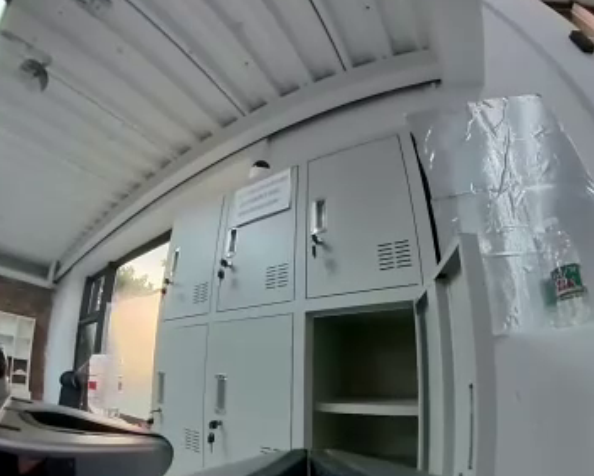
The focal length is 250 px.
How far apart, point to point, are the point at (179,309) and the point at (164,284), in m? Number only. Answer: 0.140
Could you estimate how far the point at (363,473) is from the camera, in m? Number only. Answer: 0.061
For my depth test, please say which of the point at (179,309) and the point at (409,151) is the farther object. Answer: point at (179,309)
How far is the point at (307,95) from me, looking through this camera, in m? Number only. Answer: 1.580
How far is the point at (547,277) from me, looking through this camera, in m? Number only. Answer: 0.383
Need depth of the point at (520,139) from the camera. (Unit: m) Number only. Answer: 0.550
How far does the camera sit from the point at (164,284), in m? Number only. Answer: 0.853
